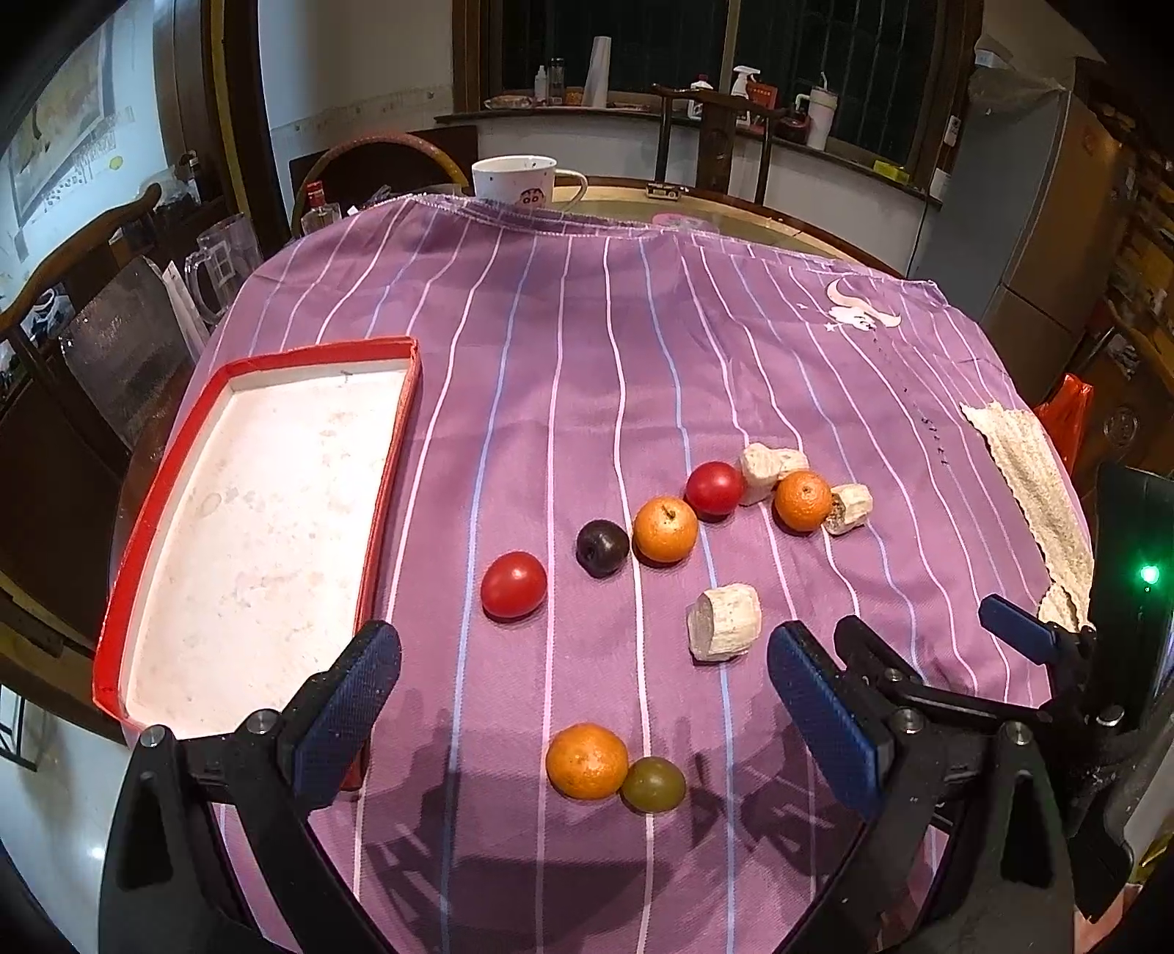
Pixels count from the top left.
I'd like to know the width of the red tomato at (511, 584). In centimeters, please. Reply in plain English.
From the image, the width of the red tomato at (511, 584) is estimated at 3.1 cm.

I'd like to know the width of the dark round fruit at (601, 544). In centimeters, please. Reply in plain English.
From the image, the width of the dark round fruit at (601, 544) is estimated at 2.8 cm.

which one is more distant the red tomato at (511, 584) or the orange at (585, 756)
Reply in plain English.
Comparing how far the red tomato at (511, 584) and the orange at (585, 756) are from the camera, the farther is the red tomato.

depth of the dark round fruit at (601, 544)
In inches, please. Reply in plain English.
The camera sees the dark round fruit at (601, 544) at a depth of 8.8 in.

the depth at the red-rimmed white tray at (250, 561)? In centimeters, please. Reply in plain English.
From the viewpoint of this photo, the red-rimmed white tray at (250, 561) is 22.0 cm away.

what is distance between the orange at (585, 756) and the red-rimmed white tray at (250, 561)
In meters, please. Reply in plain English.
Going straight from the orange at (585, 756) to the red-rimmed white tray at (250, 561) covers 0.225 m.

